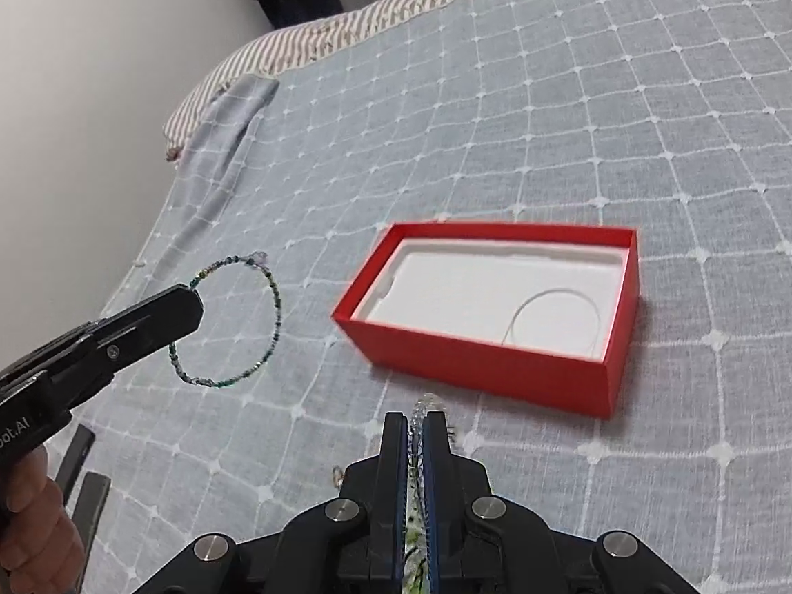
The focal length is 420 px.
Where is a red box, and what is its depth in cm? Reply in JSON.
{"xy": [565, 381], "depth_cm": 20.2}
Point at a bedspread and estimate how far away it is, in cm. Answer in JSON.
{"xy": [745, 98], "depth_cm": 31.0}
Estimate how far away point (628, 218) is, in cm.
29.7
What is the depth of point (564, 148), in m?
0.397
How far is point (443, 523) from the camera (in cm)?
7.7
